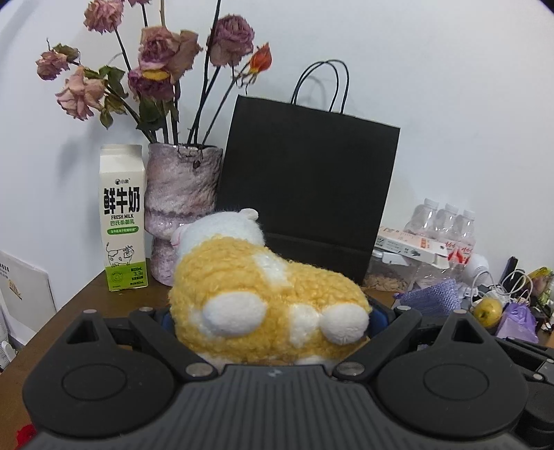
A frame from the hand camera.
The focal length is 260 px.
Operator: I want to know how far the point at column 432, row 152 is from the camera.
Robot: Roughly 45.3 cm from the viewpoint.
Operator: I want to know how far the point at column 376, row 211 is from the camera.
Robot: Roughly 36.6 cm from the viewpoint.
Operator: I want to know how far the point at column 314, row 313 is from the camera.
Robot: Roughly 8.8 cm from the viewpoint.
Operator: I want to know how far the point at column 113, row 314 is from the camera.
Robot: Roughly 30.8 cm from the viewpoint.
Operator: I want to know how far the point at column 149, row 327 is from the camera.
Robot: Roughly 7.9 cm from the viewpoint.
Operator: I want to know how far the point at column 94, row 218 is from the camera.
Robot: Roughly 49.5 cm from the viewpoint.
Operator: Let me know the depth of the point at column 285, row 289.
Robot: Roughly 9.1 cm from the viewpoint.
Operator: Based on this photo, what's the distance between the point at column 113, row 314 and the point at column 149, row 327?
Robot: Looks like 31.0 cm.
